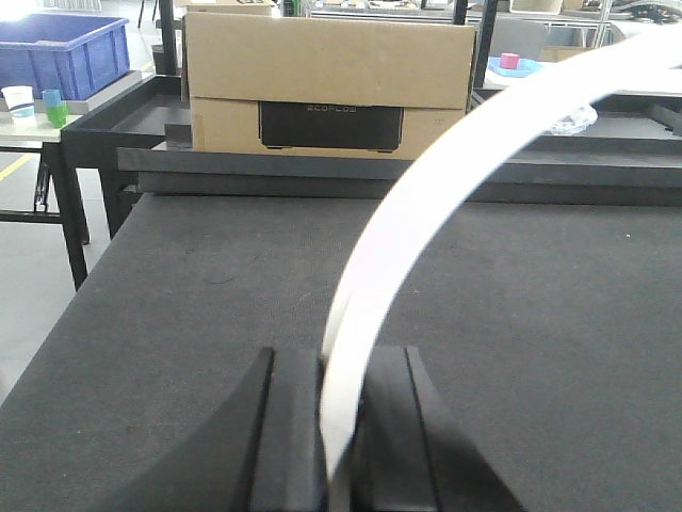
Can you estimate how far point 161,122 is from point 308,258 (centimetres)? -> 75.0 centimetres
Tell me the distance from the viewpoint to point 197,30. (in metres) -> 0.825 metres
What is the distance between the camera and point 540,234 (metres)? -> 0.862 metres
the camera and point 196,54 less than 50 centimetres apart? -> no
